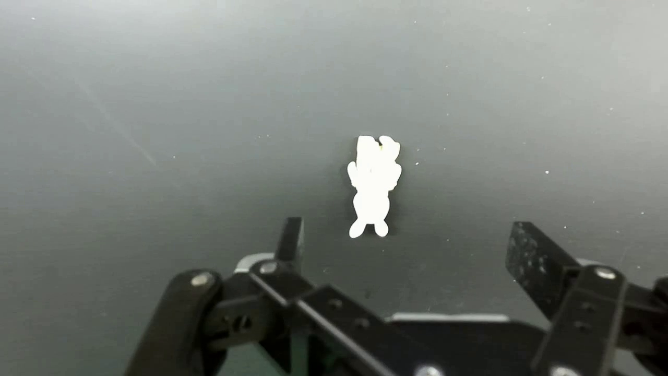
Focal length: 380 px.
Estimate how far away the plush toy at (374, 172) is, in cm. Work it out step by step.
Physical span: about 9.8 cm
Opposite edges: (373, 137), (376, 234)
Span in pixels = sqrt((376 - 373)^2 + (234 - 137)^2) = 97 px
Depth = focal length * physical span / span in pixels = 380 * 9.8 / 97 = 38.4 cm
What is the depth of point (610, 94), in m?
0.340
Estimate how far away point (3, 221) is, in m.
0.406
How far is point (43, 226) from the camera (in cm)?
40.5
